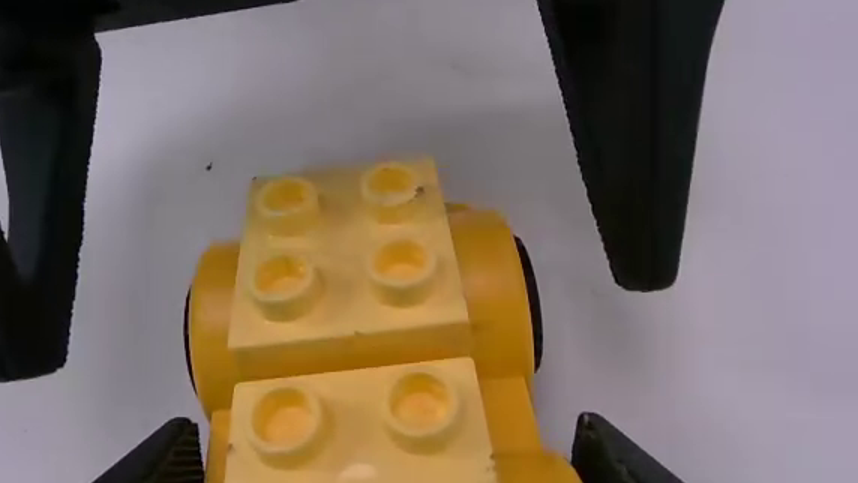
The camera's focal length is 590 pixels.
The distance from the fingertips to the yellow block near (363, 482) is 3.0 cm.
